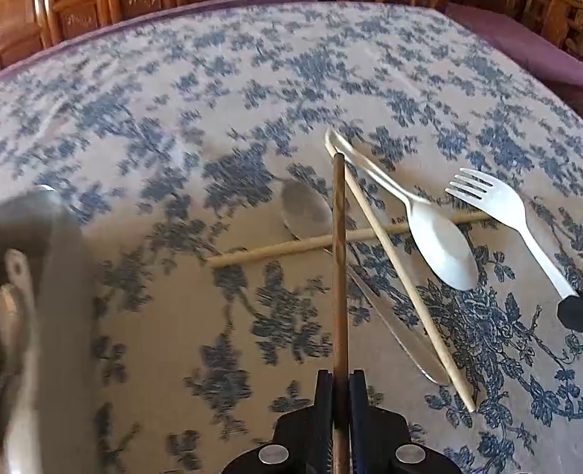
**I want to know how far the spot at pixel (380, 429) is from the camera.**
83 mm.

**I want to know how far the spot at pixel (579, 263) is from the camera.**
205 mm.

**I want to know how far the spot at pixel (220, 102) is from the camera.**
321 mm.

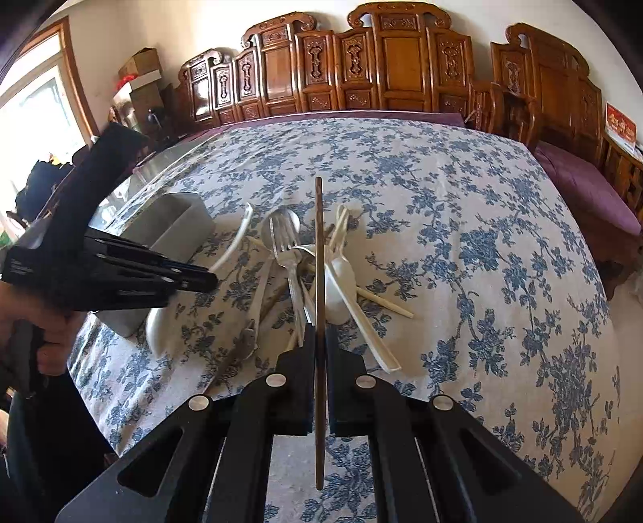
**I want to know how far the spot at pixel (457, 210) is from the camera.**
267 mm.

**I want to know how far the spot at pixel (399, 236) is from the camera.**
252 mm.

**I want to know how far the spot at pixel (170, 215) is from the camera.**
344 mm.

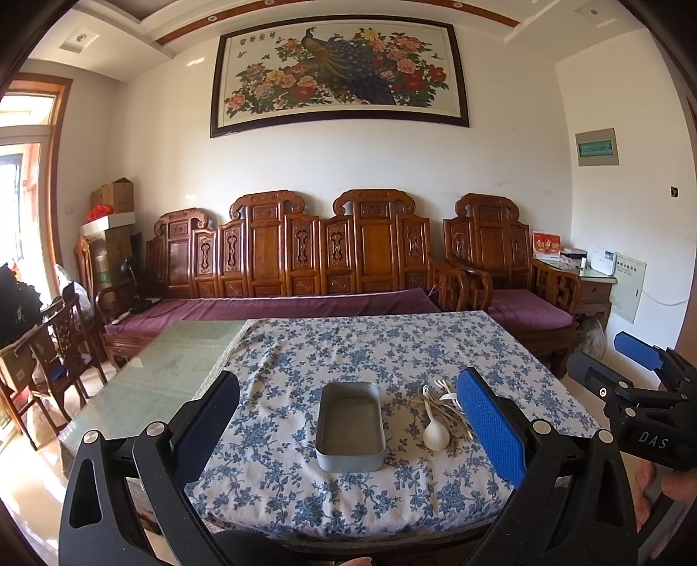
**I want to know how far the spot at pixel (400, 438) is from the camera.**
475 mm.

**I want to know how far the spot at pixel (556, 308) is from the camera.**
1219 mm.

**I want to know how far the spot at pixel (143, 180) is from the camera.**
1555 mm.

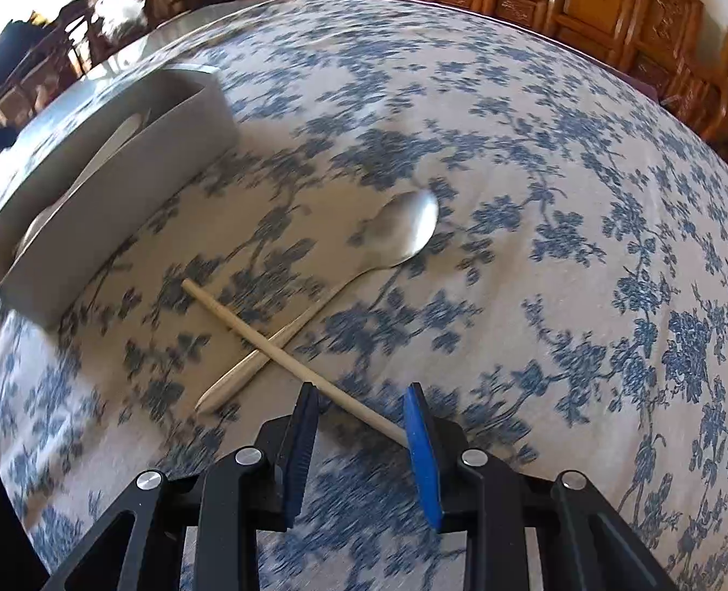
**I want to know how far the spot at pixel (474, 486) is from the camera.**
67 mm.

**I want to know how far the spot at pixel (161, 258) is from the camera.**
165 mm.

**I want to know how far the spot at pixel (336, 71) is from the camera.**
263 mm.

